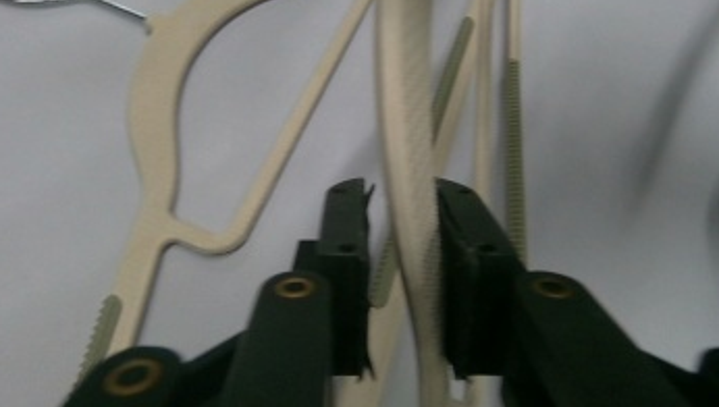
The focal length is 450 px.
Taking depth into account, the spot at (144, 171) and the spot at (30, 208) are 36mm apart.
Measured from the camera, the spot at (21, 208) is 141mm away.
The spot at (148, 146) and the spot at (225, 310) sit about 65mm from each other.
The depth of the spot at (144, 171) is 153mm.
